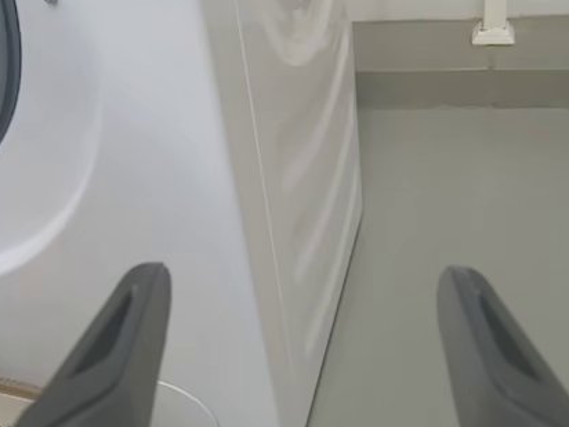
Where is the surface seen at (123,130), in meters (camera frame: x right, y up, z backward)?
(-0.102, 0.052, -0.424)

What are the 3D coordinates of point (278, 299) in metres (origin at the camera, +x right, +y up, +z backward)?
(-0.007, -0.067, -0.536)

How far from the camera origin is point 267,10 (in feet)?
1.557

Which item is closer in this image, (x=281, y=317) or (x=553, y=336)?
(x=281, y=317)

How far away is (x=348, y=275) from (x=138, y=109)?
0.494 metres

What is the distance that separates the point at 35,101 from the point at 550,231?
2.216 feet

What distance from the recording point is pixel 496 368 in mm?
85

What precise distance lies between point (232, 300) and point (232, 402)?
0.378 ft

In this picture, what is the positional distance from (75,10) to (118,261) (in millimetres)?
176

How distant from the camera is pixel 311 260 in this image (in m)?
0.654

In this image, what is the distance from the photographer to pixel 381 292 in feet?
2.701

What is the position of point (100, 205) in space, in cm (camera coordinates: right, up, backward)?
(-12.7, 0.6, -46.3)

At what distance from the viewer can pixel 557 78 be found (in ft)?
3.758

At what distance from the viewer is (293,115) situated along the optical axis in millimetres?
557

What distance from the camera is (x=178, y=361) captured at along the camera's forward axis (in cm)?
53.8

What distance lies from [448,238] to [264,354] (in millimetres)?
457

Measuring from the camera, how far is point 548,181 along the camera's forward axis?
98.8cm

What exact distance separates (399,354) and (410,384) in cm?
4.6

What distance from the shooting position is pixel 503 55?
3.972 feet
